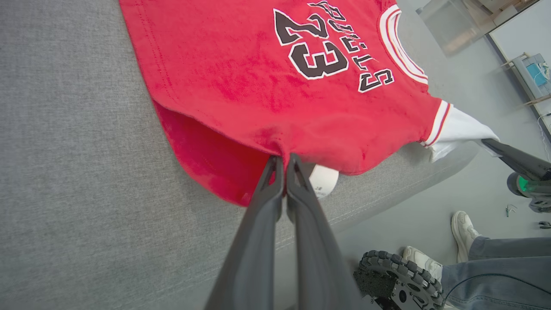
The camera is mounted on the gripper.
camera-to-point (477,296) minus camera-to-knobbly wheel at (398,280)?

7.1 centimeters.

Tell me how far into the scene point (268,35) sits, measured from the camera.

21.7 centimeters.

Which has more distance from the camera: point (198,287) or point (348,40)?

Point (348,40).

How much distance separates the camera from point (482,46)?

248.0 centimeters.

How far does the knobbly wheel at (398,280) sit from point (482,46)?

347.3 centimeters.

What's the depth of point (55,18) in this frame?

13.6 centimeters.

